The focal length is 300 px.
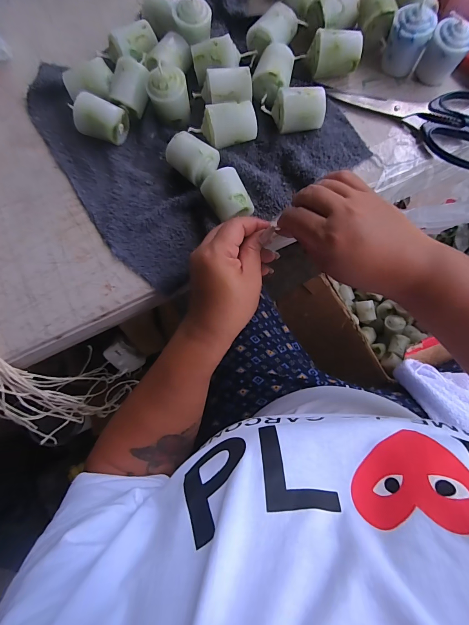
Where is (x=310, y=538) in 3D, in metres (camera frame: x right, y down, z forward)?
(0.042, 0.125, 0.169)

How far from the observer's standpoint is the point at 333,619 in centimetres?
13.8

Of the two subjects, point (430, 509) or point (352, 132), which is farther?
point (352, 132)

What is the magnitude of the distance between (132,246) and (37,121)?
184mm

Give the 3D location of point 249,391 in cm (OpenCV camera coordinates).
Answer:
(2.0, 11.0, 42.3)

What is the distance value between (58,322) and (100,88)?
0.237 m

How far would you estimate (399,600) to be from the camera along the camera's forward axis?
0.464 feet

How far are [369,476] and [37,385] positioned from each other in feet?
1.107

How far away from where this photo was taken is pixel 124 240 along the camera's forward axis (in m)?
0.308

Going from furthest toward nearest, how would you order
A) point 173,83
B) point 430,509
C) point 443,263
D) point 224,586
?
point 173,83 → point 443,263 → point 430,509 → point 224,586

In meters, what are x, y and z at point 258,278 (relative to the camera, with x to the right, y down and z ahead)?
(0.021, -0.030, 0.269)

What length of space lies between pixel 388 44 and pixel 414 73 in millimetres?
44

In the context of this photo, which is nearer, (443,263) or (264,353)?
(443,263)

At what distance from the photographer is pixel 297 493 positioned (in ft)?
0.622

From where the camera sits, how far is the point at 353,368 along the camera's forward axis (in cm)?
62.7

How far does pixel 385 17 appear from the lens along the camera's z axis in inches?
11.63

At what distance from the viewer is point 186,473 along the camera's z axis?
23.1 centimetres

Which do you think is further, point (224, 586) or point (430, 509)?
point (430, 509)

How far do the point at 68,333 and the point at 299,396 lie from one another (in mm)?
263

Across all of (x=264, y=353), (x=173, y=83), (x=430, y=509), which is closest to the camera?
(x=430, y=509)

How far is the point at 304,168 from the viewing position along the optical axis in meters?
0.297

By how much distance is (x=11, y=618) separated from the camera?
0.493 feet
